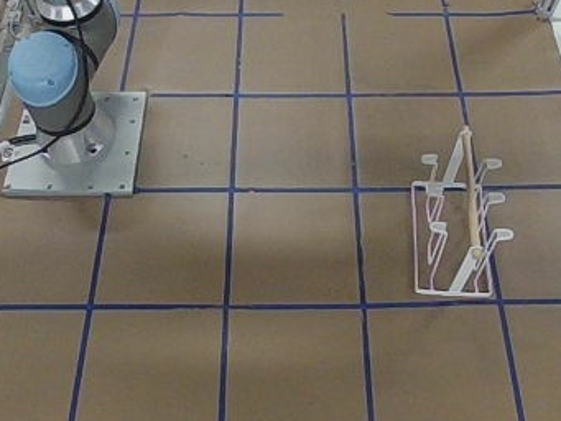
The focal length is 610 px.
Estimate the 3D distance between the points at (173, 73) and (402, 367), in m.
0.79
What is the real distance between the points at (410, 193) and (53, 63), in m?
0.68
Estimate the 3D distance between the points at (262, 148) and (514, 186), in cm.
50.0
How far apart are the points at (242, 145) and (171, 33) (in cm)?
36.1
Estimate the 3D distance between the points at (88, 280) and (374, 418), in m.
0.55
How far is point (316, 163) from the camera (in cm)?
121.1
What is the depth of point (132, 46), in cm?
136.7
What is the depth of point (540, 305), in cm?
105.8
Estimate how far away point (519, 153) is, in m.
1.22
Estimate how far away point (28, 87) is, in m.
1.02
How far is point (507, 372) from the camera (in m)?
1.00
